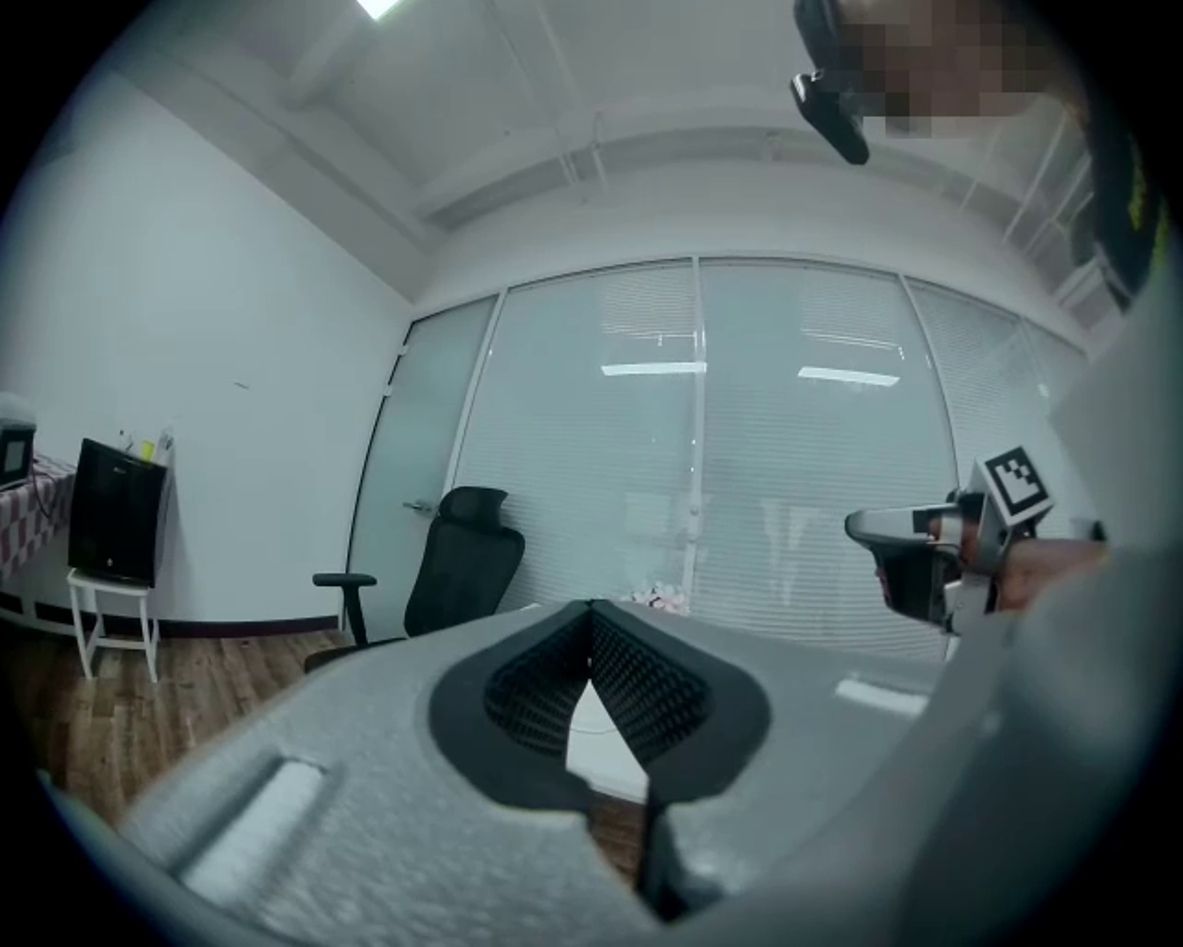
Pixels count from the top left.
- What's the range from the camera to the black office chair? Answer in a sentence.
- Relative to the camera, the black office chair sits at a depth of 38.9 inches.
